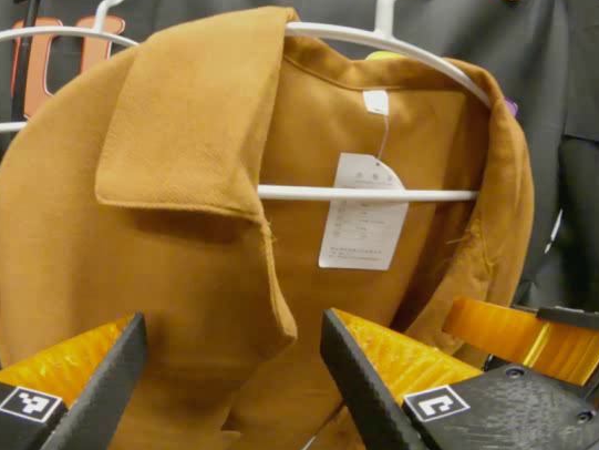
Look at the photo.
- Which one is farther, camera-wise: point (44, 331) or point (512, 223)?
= point (512, 223)
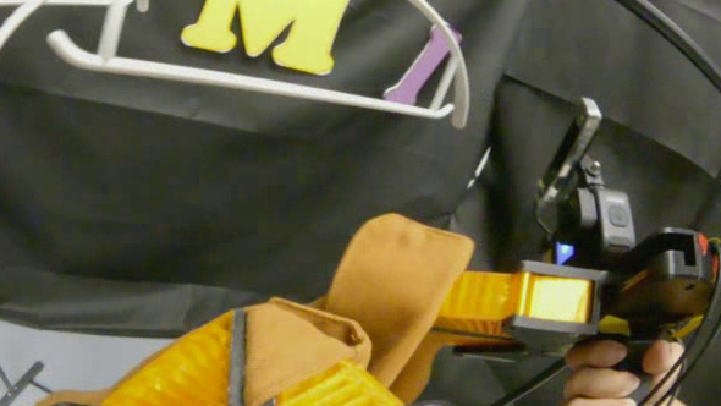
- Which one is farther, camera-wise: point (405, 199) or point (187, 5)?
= point (405, 199)
